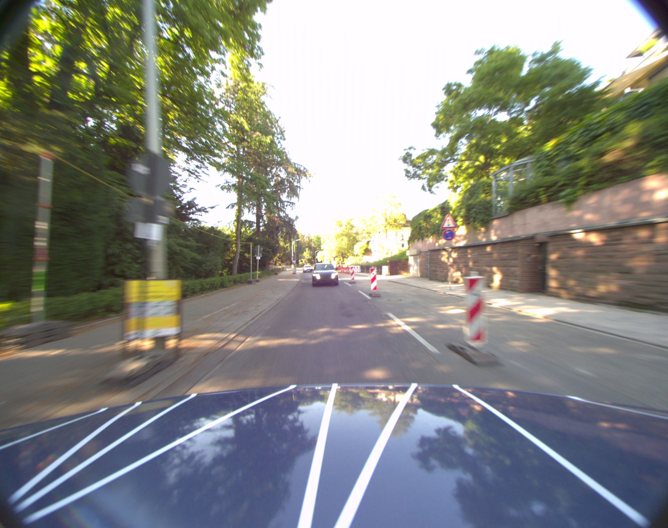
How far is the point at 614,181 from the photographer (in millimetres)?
7281

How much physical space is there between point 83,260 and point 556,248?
14618mm

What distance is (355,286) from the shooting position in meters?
16.7

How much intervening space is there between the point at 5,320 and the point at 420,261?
22391 millimetres

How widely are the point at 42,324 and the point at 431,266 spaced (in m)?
18.2

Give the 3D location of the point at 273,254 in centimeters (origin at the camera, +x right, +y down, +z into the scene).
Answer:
(-759, -151, 2899)

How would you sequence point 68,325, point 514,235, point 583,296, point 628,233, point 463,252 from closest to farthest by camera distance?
point 68,325 < point 628,233 < point 583,296 < point 514,235 < point 463,252

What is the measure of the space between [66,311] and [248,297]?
20.9 ft

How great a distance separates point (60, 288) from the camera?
19.1 ft

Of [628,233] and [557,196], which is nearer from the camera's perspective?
[628,233]

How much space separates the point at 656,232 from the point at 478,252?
6.63 meters

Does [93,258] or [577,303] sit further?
[577,303]

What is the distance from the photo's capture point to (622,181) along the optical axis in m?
7.05

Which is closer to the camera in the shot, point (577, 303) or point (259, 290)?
point (577, 303)

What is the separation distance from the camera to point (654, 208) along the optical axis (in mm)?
6204

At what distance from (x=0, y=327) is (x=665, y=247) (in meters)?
13.8

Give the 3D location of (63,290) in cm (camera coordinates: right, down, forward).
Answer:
(-679, 61, 586)

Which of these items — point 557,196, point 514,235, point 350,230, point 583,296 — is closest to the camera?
point 583,296

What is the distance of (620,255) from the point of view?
6430 mm

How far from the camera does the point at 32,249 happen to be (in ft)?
16.8

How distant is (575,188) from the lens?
8.19 m

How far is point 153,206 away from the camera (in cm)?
308

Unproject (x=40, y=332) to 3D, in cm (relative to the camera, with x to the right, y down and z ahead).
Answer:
(-532, 119, 422)
